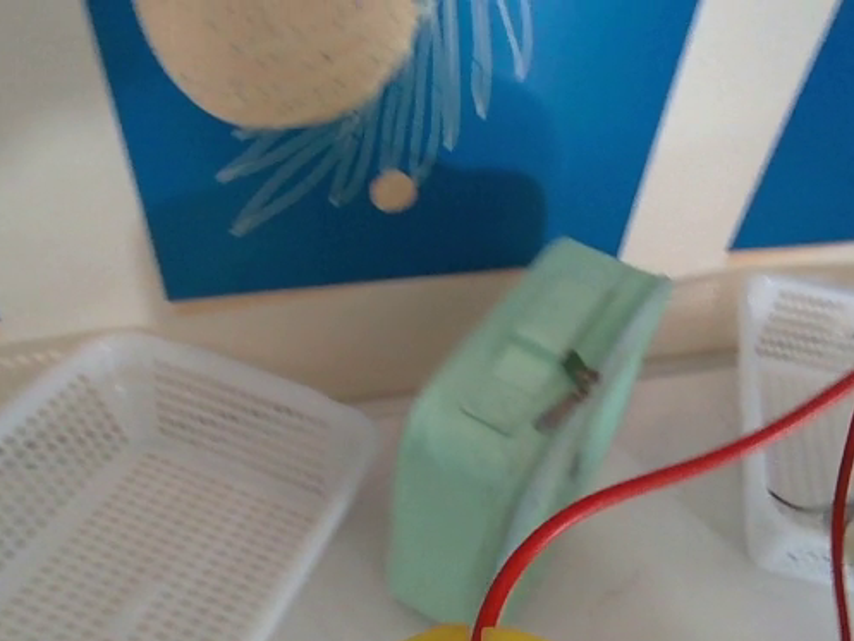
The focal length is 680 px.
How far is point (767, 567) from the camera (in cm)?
57.9
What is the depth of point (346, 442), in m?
0.53
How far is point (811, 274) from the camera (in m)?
0.76
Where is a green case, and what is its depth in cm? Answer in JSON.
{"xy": [509, 430], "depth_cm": 37.0}
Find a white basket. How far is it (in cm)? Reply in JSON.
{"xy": [119, 537], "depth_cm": 53.9}
